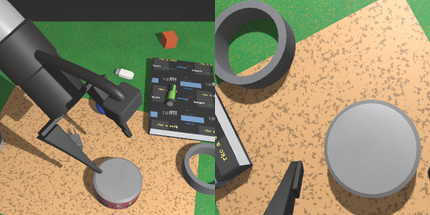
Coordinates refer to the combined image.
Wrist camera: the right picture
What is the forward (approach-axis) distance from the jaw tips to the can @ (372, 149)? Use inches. ~2.3 in
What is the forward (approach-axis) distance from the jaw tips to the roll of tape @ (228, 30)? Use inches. ~7.6 in
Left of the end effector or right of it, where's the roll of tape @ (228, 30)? left
